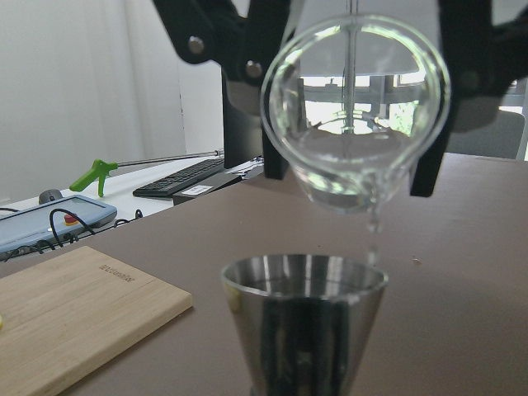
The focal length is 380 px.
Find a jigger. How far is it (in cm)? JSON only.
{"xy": [303, 308], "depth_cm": 8.9}
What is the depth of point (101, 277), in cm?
50.0
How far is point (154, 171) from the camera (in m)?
1.505
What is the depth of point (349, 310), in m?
0.091
